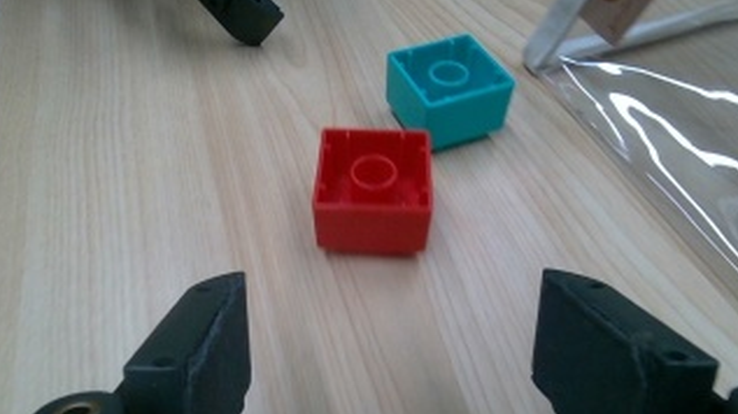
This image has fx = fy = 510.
The real-world width of the teal block is close to 4 centimetres.
